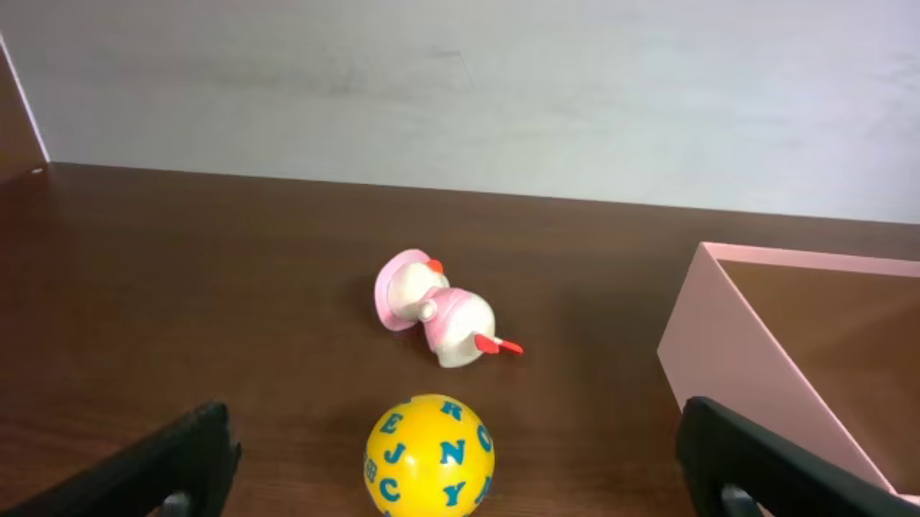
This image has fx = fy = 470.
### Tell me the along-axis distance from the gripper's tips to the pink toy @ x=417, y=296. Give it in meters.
0.231 m

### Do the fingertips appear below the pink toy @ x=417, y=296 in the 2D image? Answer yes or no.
yes

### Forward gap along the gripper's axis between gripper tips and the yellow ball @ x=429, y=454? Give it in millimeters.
88 mm

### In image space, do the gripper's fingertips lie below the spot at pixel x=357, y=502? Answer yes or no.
no

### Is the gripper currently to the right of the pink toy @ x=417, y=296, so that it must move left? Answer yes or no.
yes

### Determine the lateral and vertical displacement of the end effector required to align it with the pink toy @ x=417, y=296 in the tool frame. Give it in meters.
left by 0.033 m, then down by 0.106 m

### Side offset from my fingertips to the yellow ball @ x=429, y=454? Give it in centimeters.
left by 1.5 cm

